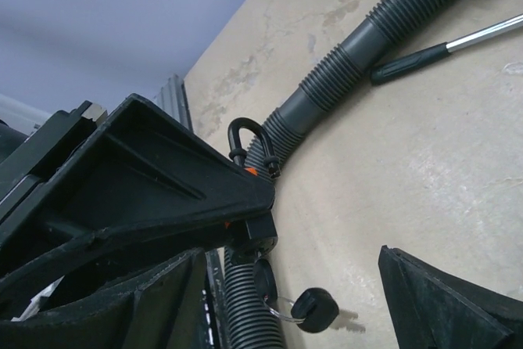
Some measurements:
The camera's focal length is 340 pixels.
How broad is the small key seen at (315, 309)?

The small key seen at (315, 309): about 0.9 inches.

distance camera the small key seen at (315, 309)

Looks like 6.7 inches.

